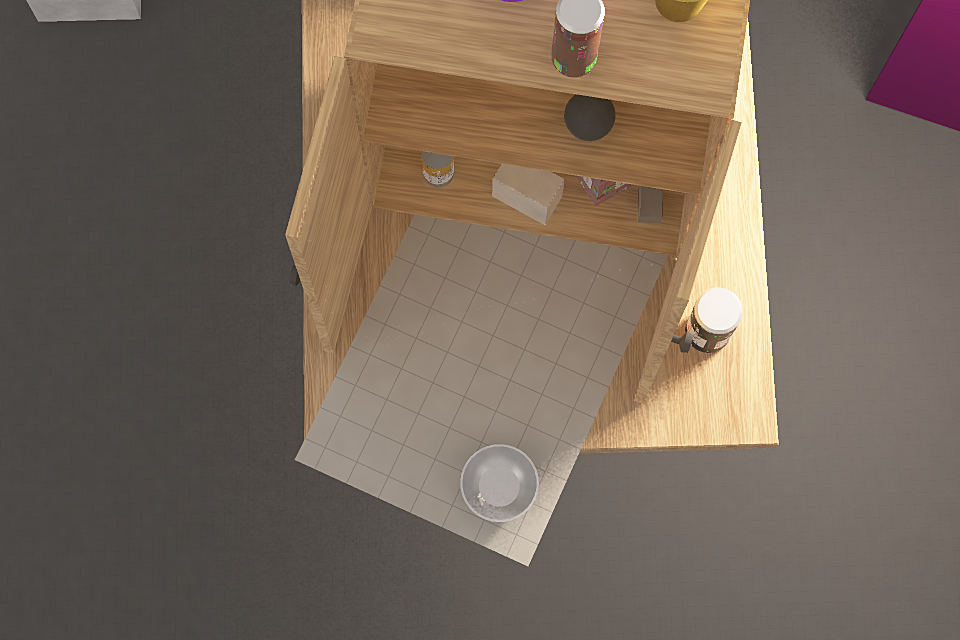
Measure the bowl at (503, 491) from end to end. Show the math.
True size ≈ 10.7 cm
Edges: (482, 448), (516, 517)
Size in the image = √((516 - 482)² + (517 - 448)²) = 77 px
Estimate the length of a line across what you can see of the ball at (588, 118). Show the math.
True size ≈ 6.3 cm
Edges: (564, 115), (613, 122)
Size in the image = √((613 - 564)² + (122 - 115)²) = 49 px
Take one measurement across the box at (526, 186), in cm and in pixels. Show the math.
True size ≈ 9.7 cm
Edges: (498, 171), (557, 203)
Size in the image = √((557 - 498)² + (203 - 171)²) = 67 px
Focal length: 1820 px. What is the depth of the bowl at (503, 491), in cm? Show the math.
Distance = focal length · true size / size in the image = 1820 · 10.7 / 77 = 252.9 cm
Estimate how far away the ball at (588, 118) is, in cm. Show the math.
Distance = focal length · true size / size in the image = 1820 · 6.3 / 49 = 234.0 cm
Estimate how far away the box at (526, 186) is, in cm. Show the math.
Distance = focal length · true size / size in the image = 1820 · 9.7 / 67 = 263.5 cm
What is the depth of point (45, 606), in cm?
331.1
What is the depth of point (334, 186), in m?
2.247
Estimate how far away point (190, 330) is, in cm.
344.3
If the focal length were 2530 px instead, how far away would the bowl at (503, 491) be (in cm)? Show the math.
Distance = focal length · true size / size in the image = 2530 · 10.7 / 77 = 351.6 cm
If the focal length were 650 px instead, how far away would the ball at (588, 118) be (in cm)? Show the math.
Distance = focal length · true size / size in the image = 650 · 6.3 / 49 = 83.6 cm
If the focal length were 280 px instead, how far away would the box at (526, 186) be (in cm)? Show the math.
Distance = focal length · true size / size in the image = 280 · 9.7 / 67 = 40.5 cm
